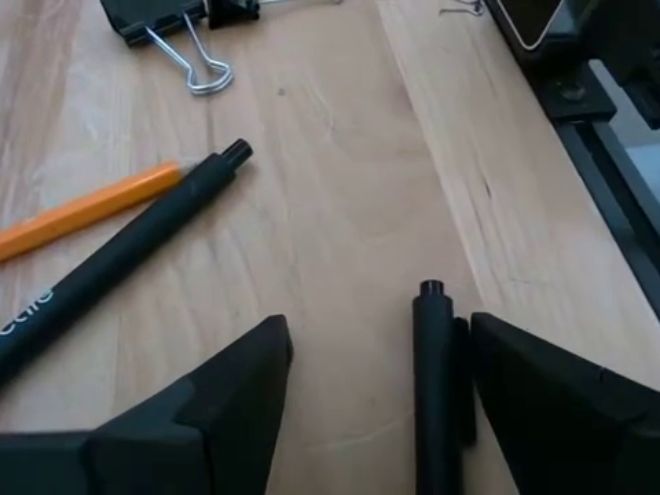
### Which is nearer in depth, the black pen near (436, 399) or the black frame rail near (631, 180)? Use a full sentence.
In this photo, of the black pen near (436, 399) and the black frame rail near (631, 180), the one closer to the camera is the black pen.

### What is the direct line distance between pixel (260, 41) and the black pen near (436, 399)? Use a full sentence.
Taking depth into account, pixel (260, 41) and the black pen near (436, 399) are 109 millimetres apart.

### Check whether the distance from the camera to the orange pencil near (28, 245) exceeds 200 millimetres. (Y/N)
N

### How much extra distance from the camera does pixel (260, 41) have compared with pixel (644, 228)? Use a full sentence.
With pixel (644, 228) set to zero depth, pixel (260, 41) sits at 28 millimetres.

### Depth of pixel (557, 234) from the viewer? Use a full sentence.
Pixel (557, 234) has a depth from the camera of 104 millimetres.

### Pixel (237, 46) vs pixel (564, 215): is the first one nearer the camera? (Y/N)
N

